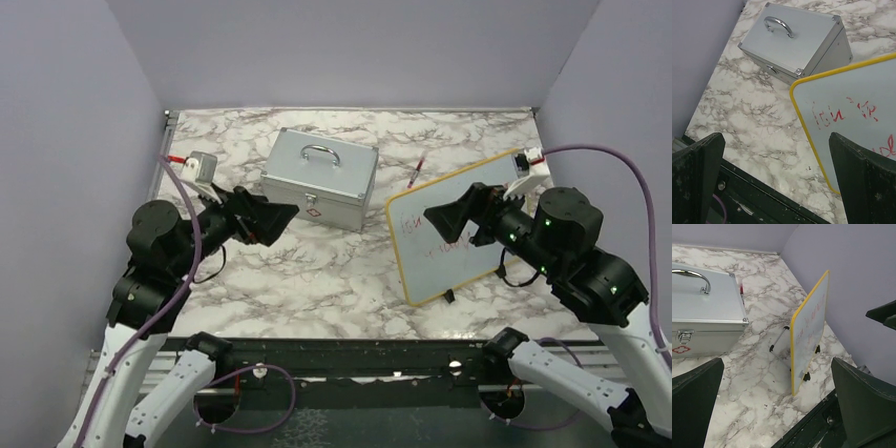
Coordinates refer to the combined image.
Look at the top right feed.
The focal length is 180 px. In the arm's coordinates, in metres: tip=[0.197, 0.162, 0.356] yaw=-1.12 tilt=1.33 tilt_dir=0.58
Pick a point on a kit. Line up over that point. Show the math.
Kit: at (795, 42)
Going straight down, the gripper lands at: (852, 174)
Offset right in the picture ≈ -0.051 m
Offset up in the picture ≈ 0.282 m
Picture right, in the arm's axes = (cos(yaw), sin(yaw)) = (cos(-1.12), sin(-1.12)) = (0.436, -0.900)
Picture up, in the arm's axes = (-sin(yaw), cos(yaw)) = (0.900, 0.436)
Move = offset right × picture right + offset up × picture up = -0.051 × (0.436, -0.900) + 0.282 × (0.900, 0.436) = (0.232, 0.169) m
New position = tip + move = (0.197, 0.162) + (0.232, 0.169) = (0.429, 0.331) m
Distance to move = √(0.232² + 0.169²) = 0.287 m
Lined up before the move (within 0.02 m)? 0.287 ≥ 0.02, so no
